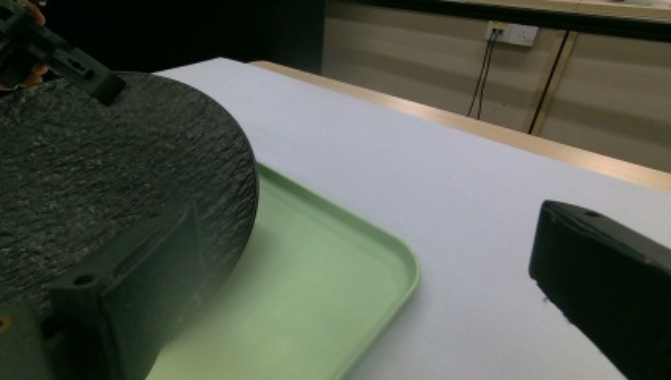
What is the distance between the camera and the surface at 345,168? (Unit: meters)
Approximately 0.350 m
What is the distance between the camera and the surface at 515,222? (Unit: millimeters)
Approximately 287 mm
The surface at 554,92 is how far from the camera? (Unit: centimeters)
Approximately 130.5 cm
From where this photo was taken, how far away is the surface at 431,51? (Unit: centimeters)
Approximately 150.0 cm
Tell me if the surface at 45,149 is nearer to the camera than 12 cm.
No
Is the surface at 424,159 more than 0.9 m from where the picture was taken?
No
